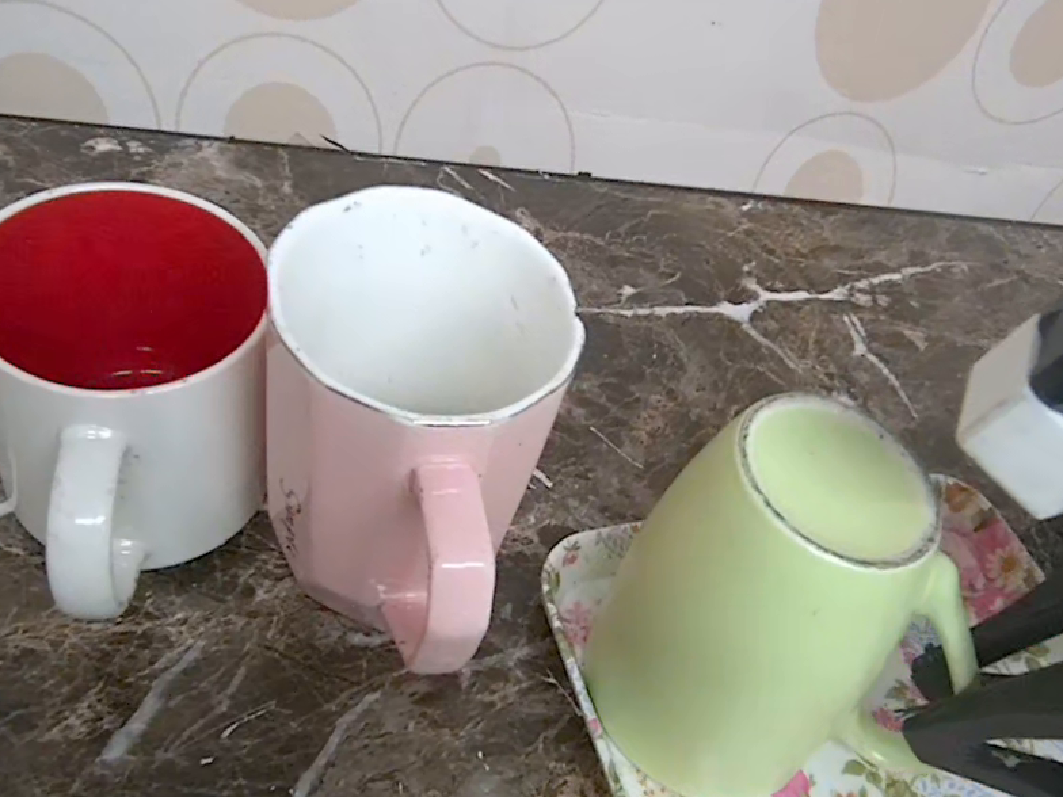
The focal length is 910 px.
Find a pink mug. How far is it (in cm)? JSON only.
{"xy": [420, 358], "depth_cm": 28.5}
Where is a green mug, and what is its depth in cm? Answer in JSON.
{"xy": [783, 567], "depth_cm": 23.1}
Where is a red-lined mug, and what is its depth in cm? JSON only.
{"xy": [105, 285], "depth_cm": 29.2}
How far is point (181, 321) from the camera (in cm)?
30.7
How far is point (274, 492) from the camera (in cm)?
26.0
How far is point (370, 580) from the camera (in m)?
0.255
